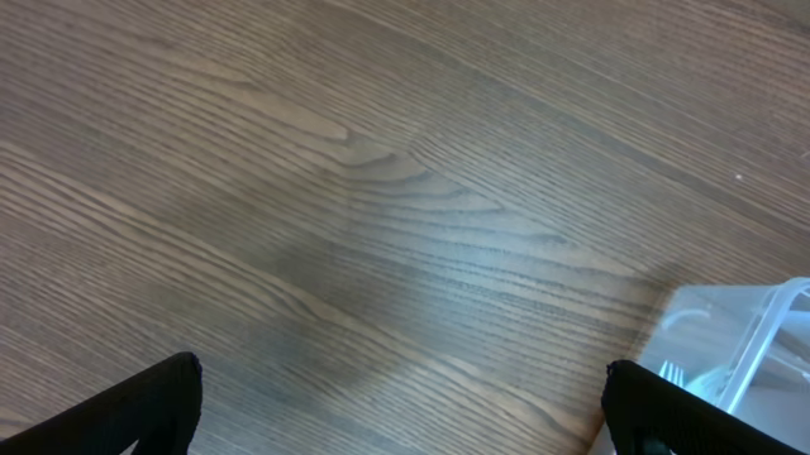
lateral move to align with the container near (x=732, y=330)	19.5cm to the right
forward end effector travel left to the container	12.1cm
